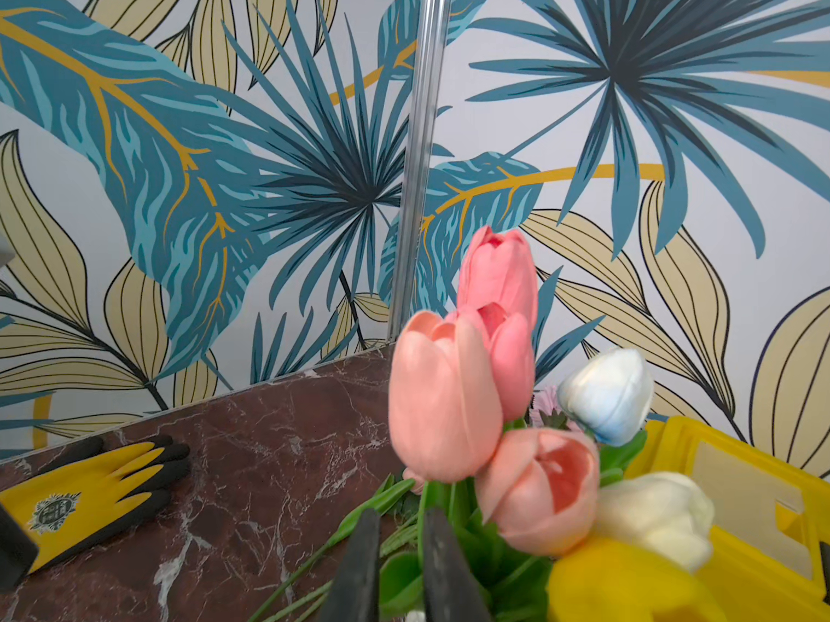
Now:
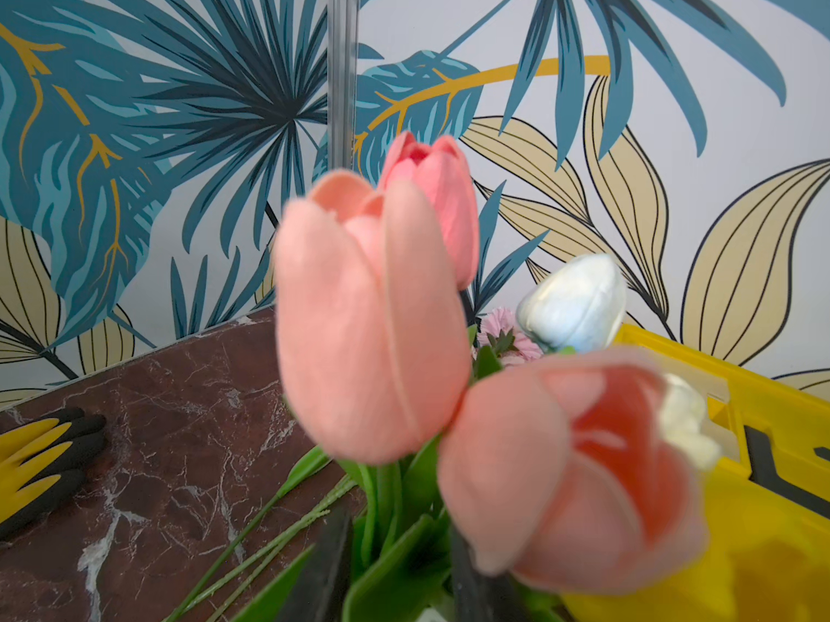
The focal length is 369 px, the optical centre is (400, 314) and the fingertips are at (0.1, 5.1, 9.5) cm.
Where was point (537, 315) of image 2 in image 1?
[577, 399]
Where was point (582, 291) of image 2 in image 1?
[616, 382]
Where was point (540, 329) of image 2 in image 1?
[581, 411]
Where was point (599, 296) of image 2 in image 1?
[631, 386]
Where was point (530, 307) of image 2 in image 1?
[571, 391]
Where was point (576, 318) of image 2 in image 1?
[612, 404]
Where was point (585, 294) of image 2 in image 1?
[618, 384]
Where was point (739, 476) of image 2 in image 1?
[811, 595]
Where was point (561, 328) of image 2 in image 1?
[599, 412]
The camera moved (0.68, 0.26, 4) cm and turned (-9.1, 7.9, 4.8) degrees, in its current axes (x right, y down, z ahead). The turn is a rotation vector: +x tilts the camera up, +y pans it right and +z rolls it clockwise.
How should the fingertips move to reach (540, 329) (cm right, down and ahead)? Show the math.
Same point in image 1: (581, 411)
Lens distortion: small
Without the rotation = (581, 411) rotated by (9.1, -7.9, -4.8) degrees = (522, 335)
Parallax in x = 522 - 540 = -18 px
Pixels from centre = 522 - 400 = 122 px
Depth = (focal length · move right - pixels from centre · move ahead) / parallax = (369 · 0.68 - 122 · 4) / (-18) = (250.92 - 488) / (-18) = -237.08 / (-18) = 13.2 cm
Right of the camera = (x - centre x) · depth / focal length = (540 - 400) · 13.2 / 369 = 5.0 cm
Down from the camera = (y - centre y) · depth / focal length = (329 - 314) · 13.2 / 369 = 0.5 cm
From the fingertips = (right, down, depth) - fingertips = (5.0, 0.5, 13.2) - (0.1, 5.1, 9.5) = (4.9, -4.6, 3.7) cm
Would closing now pinch that exact spot? no
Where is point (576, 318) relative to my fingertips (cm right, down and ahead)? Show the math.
Same point in image 1: (612, 404)
Lens distortion: small
Without the rotation = (612, 404) rotated by (9.1, -7.9, -4.8) degrees = (549, 326)
Parallax in x = 549 - 576 = -27 px
Pixels from centre = 549 - 400 = 149 px
Depth = (focal length · move right - pixels from centre · move ahead) / parallax = (369 · 0.68 - 149 · 4) / (-27) = (250.92 - 596) / (-27) = -345.08 / (-27) = 12.8 cm
Right of the camera = (x - centre x) · depth / focal length = (576 - 400) · 12.8 / 369 = 6.1 cm
Down from the camera = (y - centre y) · depth / focal length = (318 - 314) · 12.8 / 369 = 0.1 cm
From the fingertips = (right, down, depth) - fingertips = (6.1, 0.1, 12.8) - (0.1, 5.1, 9.5) = (6.0, -5.0, 3.3) cm
Would closing now pinch that exact spot? no
